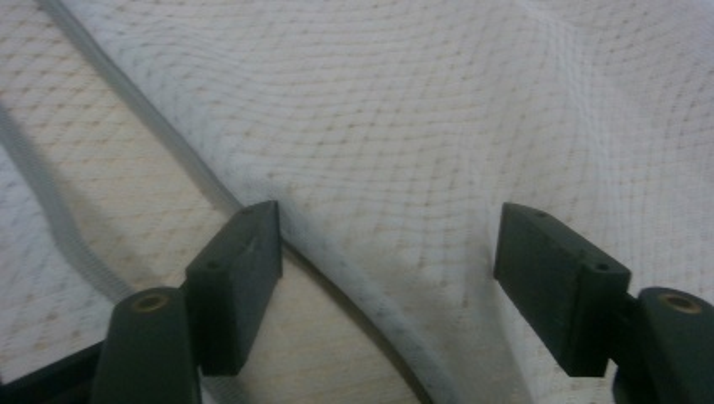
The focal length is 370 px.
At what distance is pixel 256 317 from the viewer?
7.8 cm

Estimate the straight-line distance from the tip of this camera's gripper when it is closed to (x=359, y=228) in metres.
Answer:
0.01

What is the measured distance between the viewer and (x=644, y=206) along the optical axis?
0.508 ft

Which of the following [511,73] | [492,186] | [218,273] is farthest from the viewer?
[511,73]

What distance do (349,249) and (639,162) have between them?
0.14 meters

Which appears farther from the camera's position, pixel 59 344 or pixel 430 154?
pixel 430 154

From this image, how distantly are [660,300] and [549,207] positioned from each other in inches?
2.69

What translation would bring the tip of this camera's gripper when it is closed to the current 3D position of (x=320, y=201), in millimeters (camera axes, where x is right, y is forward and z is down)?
(-19, -6, -7)

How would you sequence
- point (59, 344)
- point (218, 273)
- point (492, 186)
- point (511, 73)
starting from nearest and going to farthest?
point (218, 273) → point (59, 344) → point (492, 186) → point (511, 73)

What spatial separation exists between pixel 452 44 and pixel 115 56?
0.417ft

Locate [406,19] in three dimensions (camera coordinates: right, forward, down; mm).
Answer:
(22, 159, -80)

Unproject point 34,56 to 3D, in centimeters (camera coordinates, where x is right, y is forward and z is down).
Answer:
(-10.0, 11.3, -4.5)

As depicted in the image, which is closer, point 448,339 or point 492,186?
point 448,339

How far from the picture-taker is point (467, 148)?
0.444ft

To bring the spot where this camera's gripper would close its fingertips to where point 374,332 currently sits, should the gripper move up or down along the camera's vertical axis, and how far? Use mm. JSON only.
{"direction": "down", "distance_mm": 30}

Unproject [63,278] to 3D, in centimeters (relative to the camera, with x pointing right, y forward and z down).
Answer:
(-7.3, 9.0, 1.9)

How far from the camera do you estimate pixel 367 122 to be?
0.13 meters

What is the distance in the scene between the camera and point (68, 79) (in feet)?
0.36

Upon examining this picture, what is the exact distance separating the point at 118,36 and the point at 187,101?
0.03m

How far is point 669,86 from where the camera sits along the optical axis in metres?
0.18

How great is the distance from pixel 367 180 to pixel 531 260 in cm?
5.4

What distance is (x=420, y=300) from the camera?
0.10 m

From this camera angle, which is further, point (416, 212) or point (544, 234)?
point (416, 212)

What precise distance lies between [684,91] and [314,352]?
213mm

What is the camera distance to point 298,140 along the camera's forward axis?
120 millimetres

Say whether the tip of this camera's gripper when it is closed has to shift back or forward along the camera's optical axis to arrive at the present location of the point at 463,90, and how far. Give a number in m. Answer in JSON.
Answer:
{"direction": "forward", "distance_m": 0.040}

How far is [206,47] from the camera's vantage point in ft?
0.42
